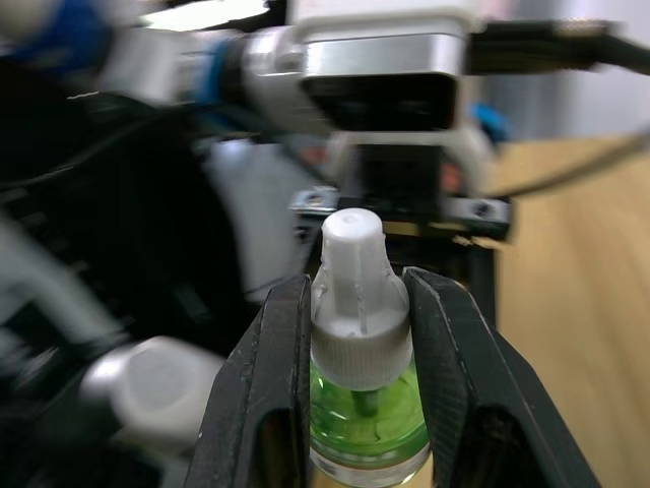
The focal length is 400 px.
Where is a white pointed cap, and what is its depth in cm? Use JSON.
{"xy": [362, 346], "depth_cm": 8.9}
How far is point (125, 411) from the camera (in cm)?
32.0
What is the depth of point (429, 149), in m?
0.146
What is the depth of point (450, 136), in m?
0.141
